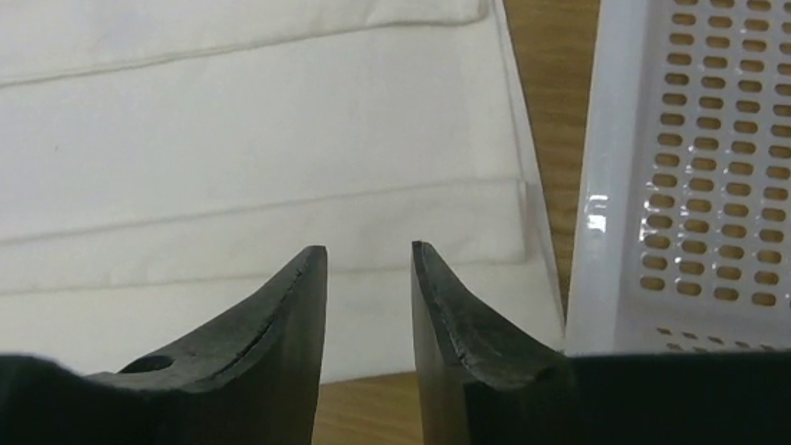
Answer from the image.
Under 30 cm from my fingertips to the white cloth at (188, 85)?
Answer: yes
